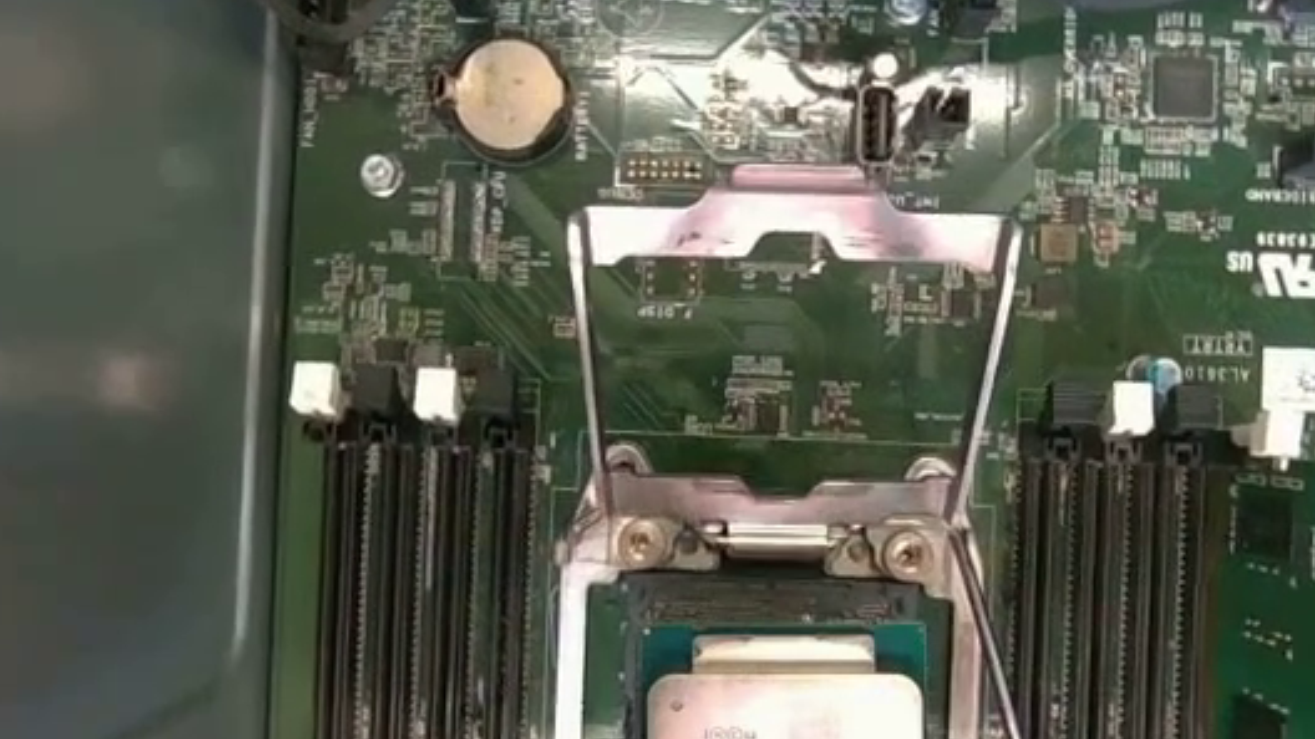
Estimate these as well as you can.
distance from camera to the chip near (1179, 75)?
It's 18 centimeters away.
